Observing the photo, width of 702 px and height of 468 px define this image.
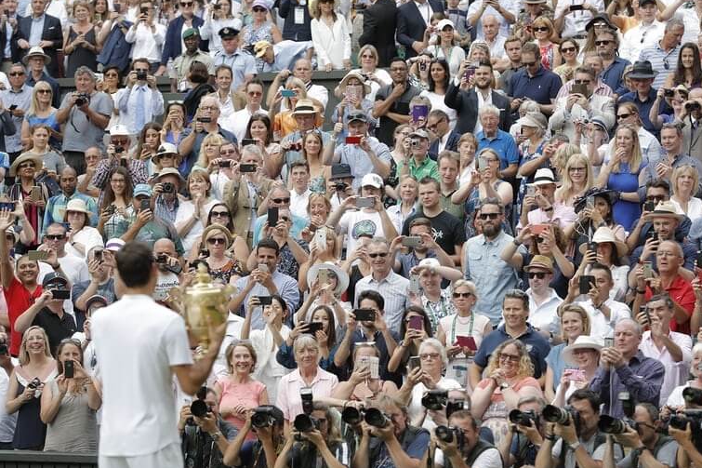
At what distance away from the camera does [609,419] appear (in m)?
11.0

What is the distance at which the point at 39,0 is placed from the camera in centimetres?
2244

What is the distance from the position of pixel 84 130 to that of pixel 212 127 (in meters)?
2.23

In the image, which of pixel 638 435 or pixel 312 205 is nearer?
pixel 638 435

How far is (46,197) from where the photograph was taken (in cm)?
1790

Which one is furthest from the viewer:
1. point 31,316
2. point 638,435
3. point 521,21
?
point 521,21

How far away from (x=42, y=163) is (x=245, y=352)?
5.85 metres

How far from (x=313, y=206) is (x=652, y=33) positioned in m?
4.90

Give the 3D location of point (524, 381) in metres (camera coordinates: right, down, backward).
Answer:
(1.21, 1.03, -12.56)

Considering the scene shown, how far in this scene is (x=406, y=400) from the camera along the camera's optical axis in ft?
41.1

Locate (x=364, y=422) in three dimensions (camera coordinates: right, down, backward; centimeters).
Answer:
(9, 124, -1186)

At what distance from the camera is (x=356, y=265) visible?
50.2ft

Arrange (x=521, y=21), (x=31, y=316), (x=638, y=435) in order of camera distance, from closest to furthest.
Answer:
(x=638, y=435) < (x=31, y=316) < (x=521, y=21)

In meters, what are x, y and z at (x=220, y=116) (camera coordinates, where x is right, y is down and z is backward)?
(-1.39, -1.25, -19.26)

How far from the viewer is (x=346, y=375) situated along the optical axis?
13.7 metres

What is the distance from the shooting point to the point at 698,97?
16.6m

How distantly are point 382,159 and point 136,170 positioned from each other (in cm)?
257

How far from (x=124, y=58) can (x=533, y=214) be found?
25.5ft

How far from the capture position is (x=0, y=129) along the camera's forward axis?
19926 millimetres

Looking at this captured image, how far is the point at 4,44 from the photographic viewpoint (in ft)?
73.2

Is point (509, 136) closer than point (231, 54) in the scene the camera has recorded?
Yes

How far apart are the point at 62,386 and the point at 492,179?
4533mm
